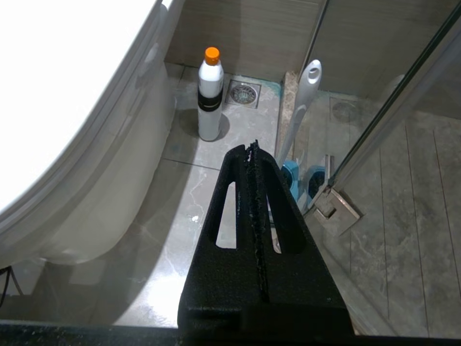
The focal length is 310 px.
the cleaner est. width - 6 centimeters
